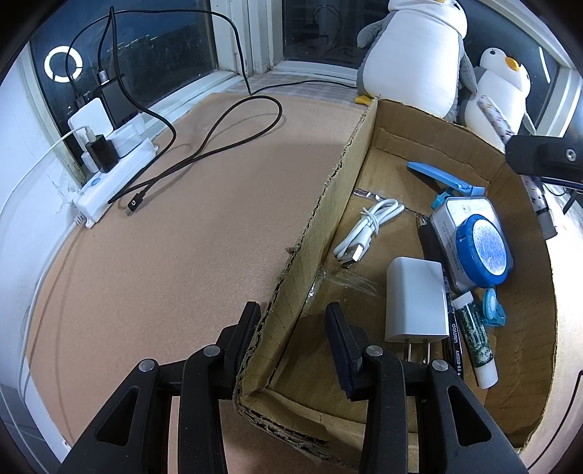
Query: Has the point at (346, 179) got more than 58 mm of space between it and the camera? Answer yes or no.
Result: yes
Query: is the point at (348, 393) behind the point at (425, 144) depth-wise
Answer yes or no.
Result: no
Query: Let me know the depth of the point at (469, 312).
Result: 109 mm
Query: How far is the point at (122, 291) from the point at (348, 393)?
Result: 175 mm
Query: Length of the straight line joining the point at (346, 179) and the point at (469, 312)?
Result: 122 mm
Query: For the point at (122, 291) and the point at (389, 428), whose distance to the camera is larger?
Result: the point at (122, 291)
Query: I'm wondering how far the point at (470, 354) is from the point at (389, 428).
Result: 113 mm
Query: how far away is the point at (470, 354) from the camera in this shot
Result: 101 mm
